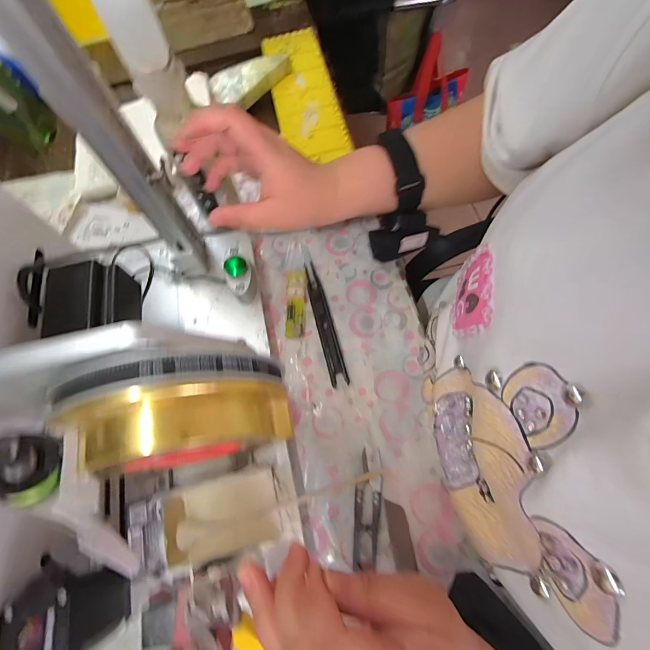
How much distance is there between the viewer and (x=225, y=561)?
0.803 ft

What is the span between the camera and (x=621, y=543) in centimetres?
15.2

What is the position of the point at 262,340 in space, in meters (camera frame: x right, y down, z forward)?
(-0.062, 0.015, 0.345)

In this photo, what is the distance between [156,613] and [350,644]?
0.111 m

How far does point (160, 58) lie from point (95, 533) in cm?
31.1

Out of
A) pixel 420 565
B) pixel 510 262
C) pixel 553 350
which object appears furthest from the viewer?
pixel 420 565

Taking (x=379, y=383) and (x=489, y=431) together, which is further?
(x=379, y=383)

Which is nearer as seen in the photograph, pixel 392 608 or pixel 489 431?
pixel 392 608

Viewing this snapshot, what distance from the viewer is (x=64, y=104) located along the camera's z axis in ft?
0.674

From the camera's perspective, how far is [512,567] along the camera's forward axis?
220mm

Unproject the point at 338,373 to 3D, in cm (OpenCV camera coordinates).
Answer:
(1.4, 4.9, 34.9)

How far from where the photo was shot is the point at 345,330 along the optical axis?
14.51 inches

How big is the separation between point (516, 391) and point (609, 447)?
2.25 inches

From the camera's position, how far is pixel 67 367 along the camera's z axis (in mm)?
147

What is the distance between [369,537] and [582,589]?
15.9cm

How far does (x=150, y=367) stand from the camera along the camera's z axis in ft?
0.482

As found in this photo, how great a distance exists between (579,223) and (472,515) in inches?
8.22

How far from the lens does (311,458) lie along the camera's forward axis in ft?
1.044

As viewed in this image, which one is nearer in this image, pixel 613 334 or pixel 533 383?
pixel 613 334

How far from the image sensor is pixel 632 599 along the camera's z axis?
15.3 cm

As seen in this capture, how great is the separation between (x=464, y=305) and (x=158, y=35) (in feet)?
0.974

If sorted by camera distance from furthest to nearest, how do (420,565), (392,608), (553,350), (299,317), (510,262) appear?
(299,317), (420,565), (510,262), (553,350), (392,608)

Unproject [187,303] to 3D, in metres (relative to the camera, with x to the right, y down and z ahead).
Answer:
(-0.145, -0.023, 0.364)
